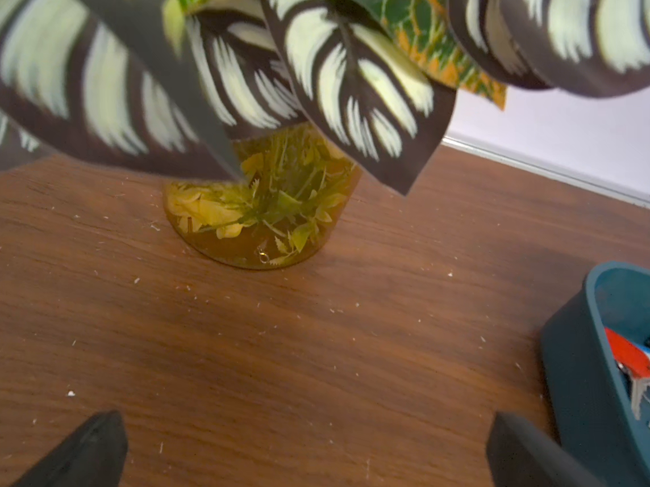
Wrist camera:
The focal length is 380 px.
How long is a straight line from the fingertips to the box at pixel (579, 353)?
The box at pixel (579, 353) is 23.1 centimetres away.

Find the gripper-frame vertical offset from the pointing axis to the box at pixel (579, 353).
Move the gripper 9.9 centimetres down.

